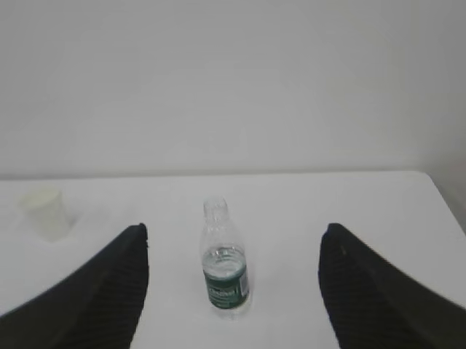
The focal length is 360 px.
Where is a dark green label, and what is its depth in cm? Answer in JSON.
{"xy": [228, 294], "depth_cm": 43.6}
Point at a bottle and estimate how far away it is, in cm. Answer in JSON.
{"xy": [222, 247], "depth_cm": 42.9}
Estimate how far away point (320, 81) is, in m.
0.599
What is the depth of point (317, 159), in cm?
70.0
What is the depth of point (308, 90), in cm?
60.9
